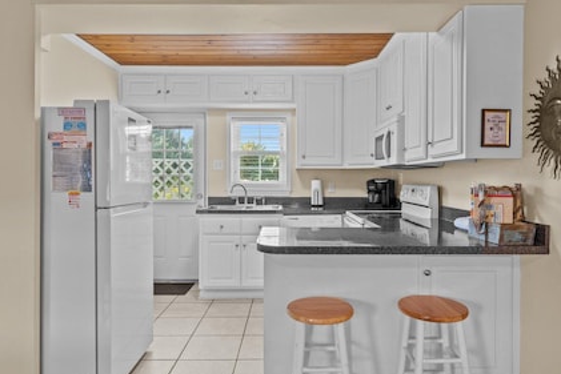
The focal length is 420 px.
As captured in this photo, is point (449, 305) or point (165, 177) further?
point (165, 177)

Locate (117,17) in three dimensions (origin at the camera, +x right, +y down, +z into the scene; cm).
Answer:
(-93, -97, 238)

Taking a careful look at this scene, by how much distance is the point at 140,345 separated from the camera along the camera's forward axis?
287 centimetres

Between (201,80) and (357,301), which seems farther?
(201,80)

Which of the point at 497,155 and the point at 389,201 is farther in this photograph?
the point at 389,201

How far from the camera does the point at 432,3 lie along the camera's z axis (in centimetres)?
223

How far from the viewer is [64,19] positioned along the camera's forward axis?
2368 mm

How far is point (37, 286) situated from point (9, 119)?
3.04 ft

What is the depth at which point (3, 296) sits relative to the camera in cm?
229

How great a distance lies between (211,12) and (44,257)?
5.46ft

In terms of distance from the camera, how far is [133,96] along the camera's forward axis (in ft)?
14.6

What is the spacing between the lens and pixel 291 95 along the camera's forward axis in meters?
4.48

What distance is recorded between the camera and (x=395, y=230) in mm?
2794

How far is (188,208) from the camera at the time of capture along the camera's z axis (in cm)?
496

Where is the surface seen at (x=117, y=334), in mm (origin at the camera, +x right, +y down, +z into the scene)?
(-965, 877, 2513)

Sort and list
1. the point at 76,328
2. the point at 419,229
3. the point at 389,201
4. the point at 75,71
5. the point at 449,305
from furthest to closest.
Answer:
the point at 389,201, the point at 75,71, the point at 419,229, the point at 76,328, the point at 449,305

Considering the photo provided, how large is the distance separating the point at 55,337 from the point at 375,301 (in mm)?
1783

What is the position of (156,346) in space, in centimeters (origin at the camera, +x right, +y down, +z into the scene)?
(-93, 120, 317)

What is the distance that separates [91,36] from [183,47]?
2.49ft

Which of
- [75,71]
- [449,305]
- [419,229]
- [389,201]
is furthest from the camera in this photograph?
[389,201]

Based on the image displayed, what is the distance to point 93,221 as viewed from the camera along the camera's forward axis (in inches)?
93.3

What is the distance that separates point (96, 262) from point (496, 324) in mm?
2252

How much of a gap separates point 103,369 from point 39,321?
44 centimetres
